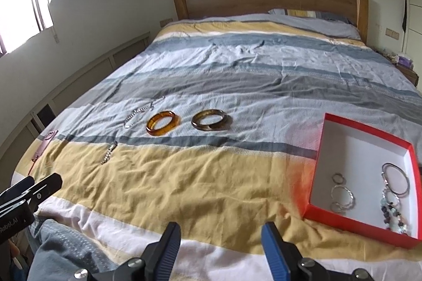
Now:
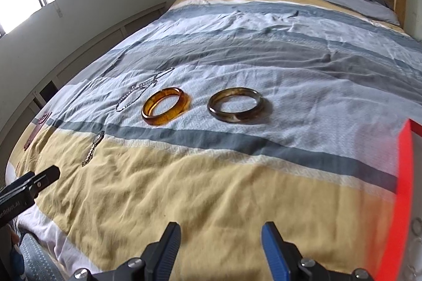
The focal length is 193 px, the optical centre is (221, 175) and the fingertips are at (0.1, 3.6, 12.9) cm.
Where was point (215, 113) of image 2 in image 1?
[196, 125]
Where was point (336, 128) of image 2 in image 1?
[274, 127]
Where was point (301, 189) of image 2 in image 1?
[248, 161]
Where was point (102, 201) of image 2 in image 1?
[126, 179]
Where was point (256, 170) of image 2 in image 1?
[220, 153]
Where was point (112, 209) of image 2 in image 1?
[133, 182]
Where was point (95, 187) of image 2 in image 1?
[119, 172]
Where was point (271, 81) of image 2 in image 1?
[233, 103]
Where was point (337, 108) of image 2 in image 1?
[277, 116]
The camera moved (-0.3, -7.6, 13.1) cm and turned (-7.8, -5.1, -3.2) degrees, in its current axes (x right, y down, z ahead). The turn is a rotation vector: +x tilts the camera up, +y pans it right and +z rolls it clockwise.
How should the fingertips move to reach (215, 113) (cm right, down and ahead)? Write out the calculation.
Same point in image 1: (196, 125)
Lens distortion: small
Corrected for the turn = (196, 125) rotated by (7.8, 5.1, 3.2) degrees = (216, 95)
Parallax in y = 95 − 113 = -18 px
Pixels from centre = 95 − 175 = -80 px
Depth = (focal length × move down − pixels from centre × move ahead) / parallax = (193 × (-7.6) − (-80) × 13.1) / (-18) = (-1466.8 − (-1048)) / (-18) = -418.8 / (-18) = 23.3 cm
Right of the camera ≈ -0.8 cm
Down from the camera ≈ -7.9 cm
From the fingertips = (right, down, depth) − fingertips = (-0.8, -7.9, 23.3) − (0.1, 3.6, 12.9) = (-0.9, -11.5, 10.4) cm
Between the fingers? no
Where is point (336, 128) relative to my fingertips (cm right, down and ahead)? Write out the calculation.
Same point in image 1: (274, 127)
Lens distortion: too large to triangulate
Depth by eye ≈ 20.4 cm
Right of the camera ≈ 14.4 cm
Down from the camera ≈ -5.9 cm
From the fingertips = (right, down, depth) − fingertips = (14.4, -5.9, 20.4) − (0.1, 3.6, 12.9) = (14.3, -9.5, 7.5) cm
Between the fingers? no
